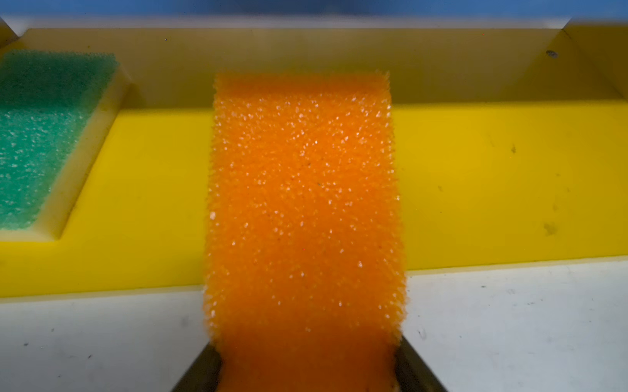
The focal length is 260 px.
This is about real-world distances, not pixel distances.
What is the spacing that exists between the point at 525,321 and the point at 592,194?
91 mm

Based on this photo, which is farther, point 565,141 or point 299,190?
point 565,141

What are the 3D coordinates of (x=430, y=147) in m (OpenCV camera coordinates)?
(0.078, -0.031, 0.175)

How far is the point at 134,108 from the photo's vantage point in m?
0.173

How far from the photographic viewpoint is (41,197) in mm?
124

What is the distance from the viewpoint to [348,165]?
96 millimetres

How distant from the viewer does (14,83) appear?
150mm

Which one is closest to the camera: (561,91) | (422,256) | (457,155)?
(422,256)

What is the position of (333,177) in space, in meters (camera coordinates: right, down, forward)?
(0.007, -0.006, 0.095)

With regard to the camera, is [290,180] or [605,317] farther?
[605,317]

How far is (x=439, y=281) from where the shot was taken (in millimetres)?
151

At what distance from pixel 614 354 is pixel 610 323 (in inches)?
0.58

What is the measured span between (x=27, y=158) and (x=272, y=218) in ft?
0.467

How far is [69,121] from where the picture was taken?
0.142m

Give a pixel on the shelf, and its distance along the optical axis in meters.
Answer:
(499, 186), 0.166 meters

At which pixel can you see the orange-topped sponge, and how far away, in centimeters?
[304,202], 9.2 centimeters

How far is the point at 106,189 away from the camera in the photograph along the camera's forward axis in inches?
5.78

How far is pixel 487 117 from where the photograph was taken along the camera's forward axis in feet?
0.626

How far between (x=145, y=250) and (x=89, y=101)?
0.095m
